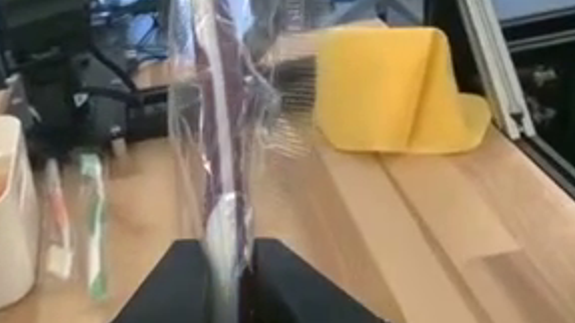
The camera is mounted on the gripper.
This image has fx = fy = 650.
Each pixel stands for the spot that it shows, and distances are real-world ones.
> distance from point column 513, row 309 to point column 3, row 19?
The distance of point column 513, row 309 from point column 3, row 19 is about 41.6 centimeters.
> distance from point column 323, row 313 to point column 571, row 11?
The distance of point column 323, row 313 from point column 571, row 11 is about 67.9 centimeters.
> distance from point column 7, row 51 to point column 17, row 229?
The distance of point column 7, row 51 from point column 17, row 229 is about 18.5 centimeters.
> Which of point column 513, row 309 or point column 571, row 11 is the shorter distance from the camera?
The nearer to the camera, of point column 513, row 309 and point column 571, row 11, is point column 513, row 309.
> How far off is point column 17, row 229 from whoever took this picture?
Measured from the camera, point column 17, row 229 is 40.7 centimeters away.
